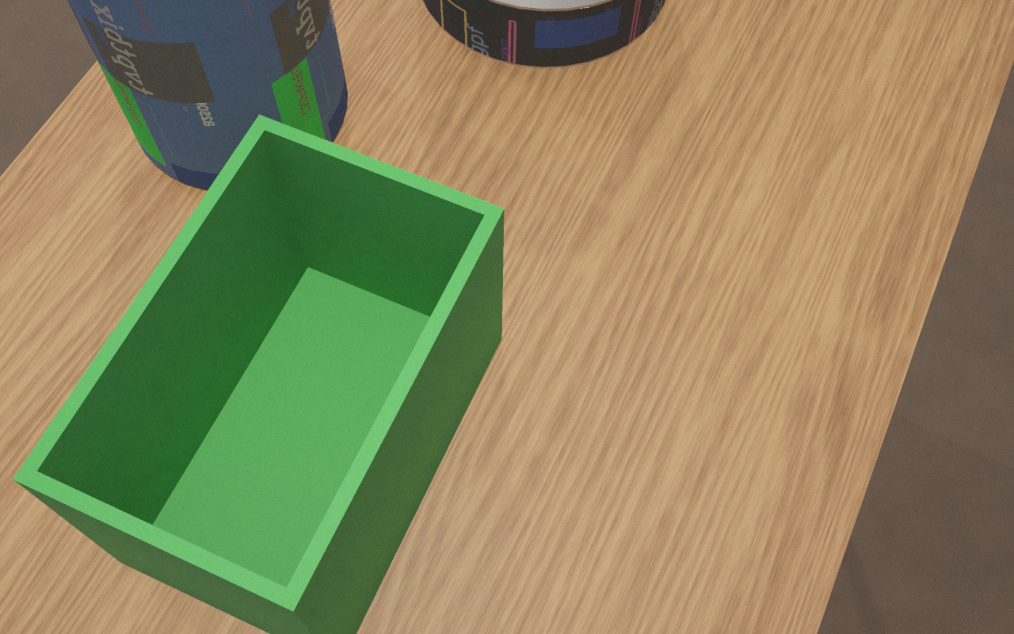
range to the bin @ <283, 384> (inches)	11.5
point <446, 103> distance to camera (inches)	13.3
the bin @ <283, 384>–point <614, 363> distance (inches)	3.6
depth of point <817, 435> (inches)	11.4
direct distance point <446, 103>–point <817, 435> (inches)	6.0
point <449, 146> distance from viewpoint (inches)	13.0
